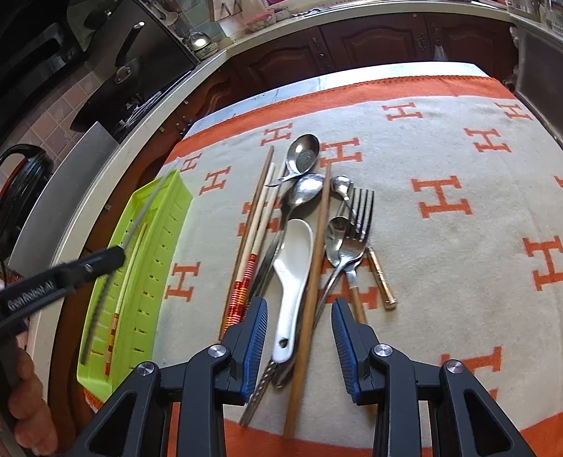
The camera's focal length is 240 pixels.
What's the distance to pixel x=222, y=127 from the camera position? 44.2 cm
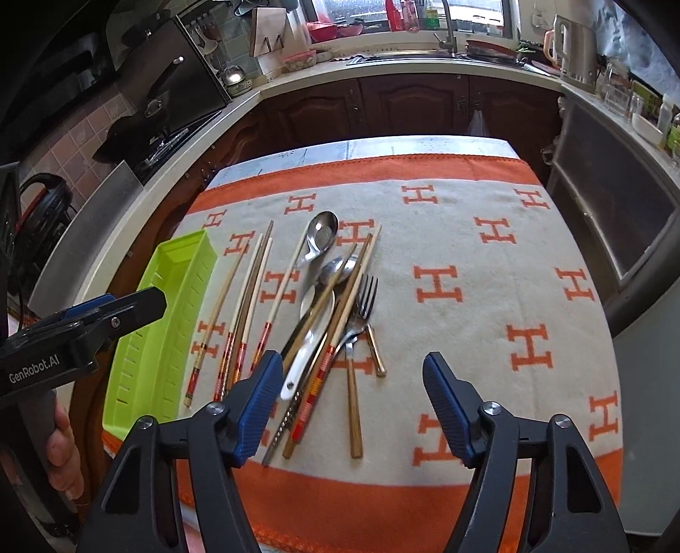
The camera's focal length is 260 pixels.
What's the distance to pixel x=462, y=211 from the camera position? 30.9 cm
